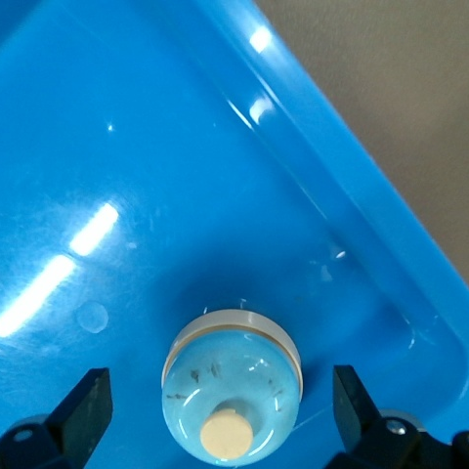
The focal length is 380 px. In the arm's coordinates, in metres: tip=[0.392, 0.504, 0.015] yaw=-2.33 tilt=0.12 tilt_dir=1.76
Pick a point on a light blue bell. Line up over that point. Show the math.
Light blue bell: pixel (230, 391)
Where the gripper would land: (222, 373)
Error right in the picture ≈ 0.006 m
Error up in the picture ≈ 0.007 m (as if seen from straight overhead; perspective puts the point's pixel below the landing spot)
Picture right, in the arm's axes = (cos(yaw), sin(yaw)) = (cos(-2.33), sin(-2.33)) = (-0.688, -0.725)
Picture up, in the arm's axes = (-sin(yaw), cos(yaw)) = (0.725, -0.688)
Move = error right × picture right + error up × picture up = 0.006 × (-0.688, -0.725) + 0.007 × (0.725, -0.688) = (0.001, -0.009) m
Target = tip + move = (0.392, 0.504) + (0.001, -0.009) = (0.393, 0.495) m
Distance to move = √(0.001² + (-0.009)²) = 0.009 m
Already lined up (within 0.02 m)? 0.009 < 0.02, so yes
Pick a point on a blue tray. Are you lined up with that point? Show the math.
Blue tray: pixel (127, 146)
Where the gripper would land: (222, 373)
Error right in the picture ≈ -0.038 m
Error up in the picture ≈ 0.097 m
Picture right, in the arm's axes = (cos(yaw), sin(yaw)) = (cos(-2.33), sin(-2.33)) = (-0.688, -0.725)
Picture up, in the arm's axes = (-sin(yaw), cos(yaw)) = (0.725, -0.688)
Move = error right × picture right + error up × picture up = -0.038 × (-0.688, -0.725) + 0.097 × (0.725, -0.688) = (0.096, -0.039) m
Target = tip + move = (0.392, 0.504) + (0.096, -0.039) = (0.488, 0.465) m
Distance to move = √(0.096² + (-0.039)²) = 0.104 m
Lined up (within 0.02 m)? 0.104 ≥ 0.02, so no
